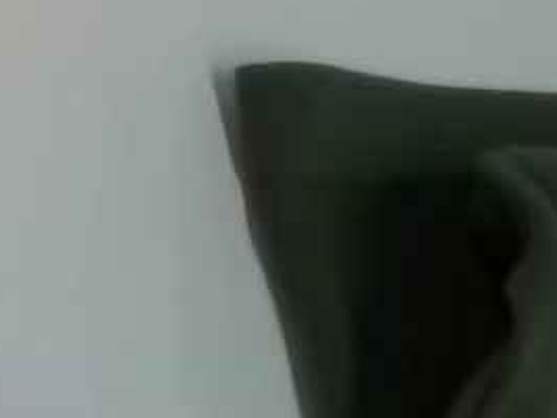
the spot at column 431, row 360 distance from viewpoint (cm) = 22
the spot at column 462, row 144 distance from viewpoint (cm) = 24
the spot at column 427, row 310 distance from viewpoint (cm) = 22
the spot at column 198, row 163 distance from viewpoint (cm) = 22
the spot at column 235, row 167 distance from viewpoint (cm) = 22
